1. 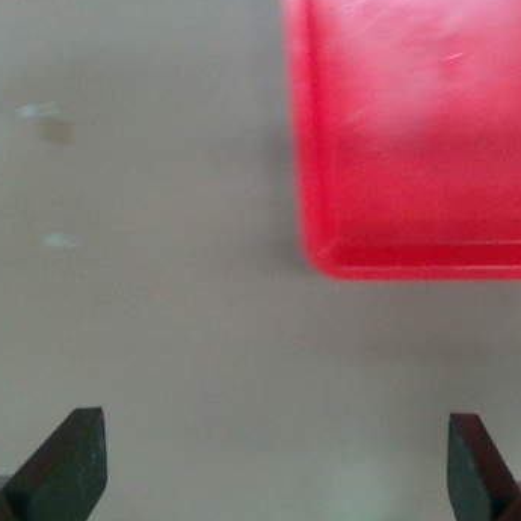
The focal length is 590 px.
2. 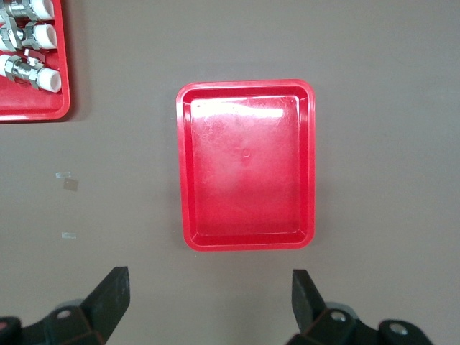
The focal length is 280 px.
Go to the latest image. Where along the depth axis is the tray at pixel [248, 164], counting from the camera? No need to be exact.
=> That's 22 inches.
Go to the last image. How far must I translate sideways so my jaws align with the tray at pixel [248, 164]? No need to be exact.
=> Maybe 2 inches right.
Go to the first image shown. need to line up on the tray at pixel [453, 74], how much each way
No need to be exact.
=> Move the gripper 5 inches right and 5 inches up.
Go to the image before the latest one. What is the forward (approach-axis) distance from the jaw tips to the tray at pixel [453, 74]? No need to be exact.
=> I'd say 13 inches.
